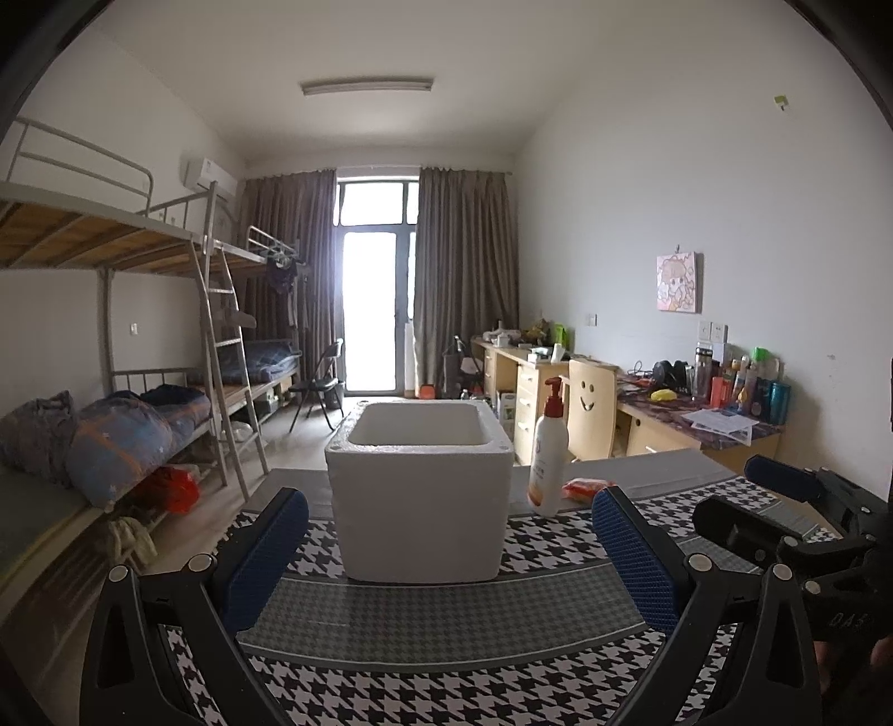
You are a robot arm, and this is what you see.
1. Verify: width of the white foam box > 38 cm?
no
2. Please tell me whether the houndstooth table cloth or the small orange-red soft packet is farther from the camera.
The small orange-red soft packet sits farther back.
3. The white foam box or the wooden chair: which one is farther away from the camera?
The wooden chair sits farther back.
